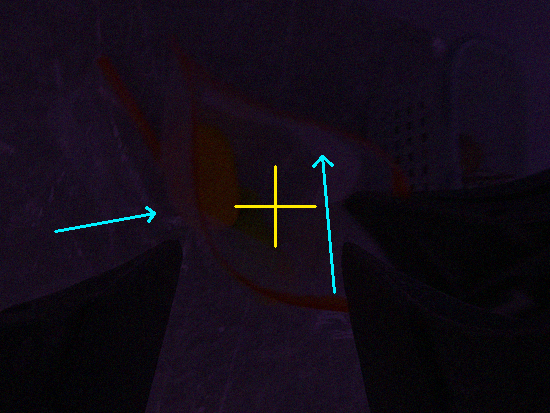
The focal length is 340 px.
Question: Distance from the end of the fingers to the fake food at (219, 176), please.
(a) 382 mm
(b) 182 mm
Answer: b

